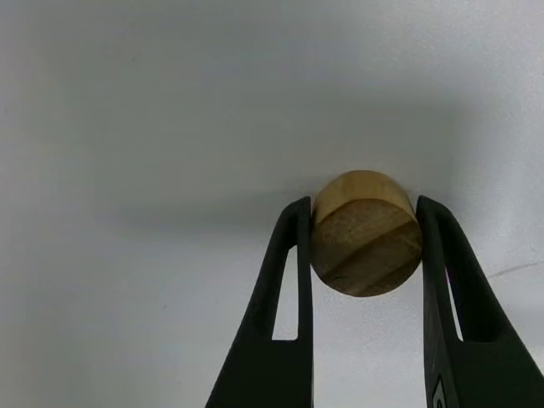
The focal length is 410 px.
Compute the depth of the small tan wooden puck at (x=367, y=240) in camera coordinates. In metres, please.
Approximately 0.109 m
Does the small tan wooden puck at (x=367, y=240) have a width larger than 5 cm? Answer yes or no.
No
